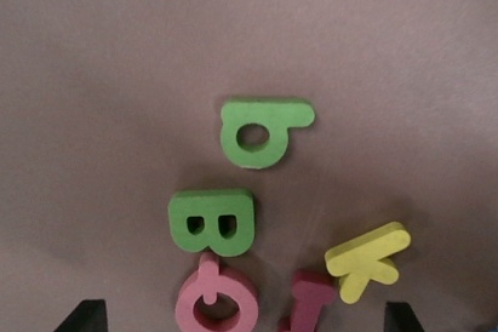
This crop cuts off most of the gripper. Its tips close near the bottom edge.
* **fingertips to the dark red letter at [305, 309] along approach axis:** 0.8 inches.
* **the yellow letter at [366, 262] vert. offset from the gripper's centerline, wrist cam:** Up 0.7 inches.
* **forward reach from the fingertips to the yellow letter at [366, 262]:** 0.7 inches.
